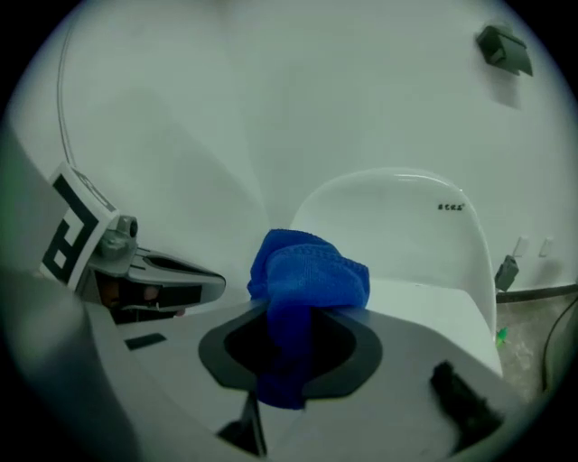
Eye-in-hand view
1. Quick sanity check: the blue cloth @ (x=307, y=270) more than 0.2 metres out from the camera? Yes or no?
No.
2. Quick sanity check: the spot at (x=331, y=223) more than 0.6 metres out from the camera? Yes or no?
No.
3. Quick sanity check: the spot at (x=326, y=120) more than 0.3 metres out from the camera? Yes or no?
Yes.
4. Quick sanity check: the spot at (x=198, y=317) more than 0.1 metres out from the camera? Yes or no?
No.
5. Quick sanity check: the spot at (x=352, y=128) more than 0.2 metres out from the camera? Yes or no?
Yes.
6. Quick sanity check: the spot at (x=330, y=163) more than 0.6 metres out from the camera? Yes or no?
No.
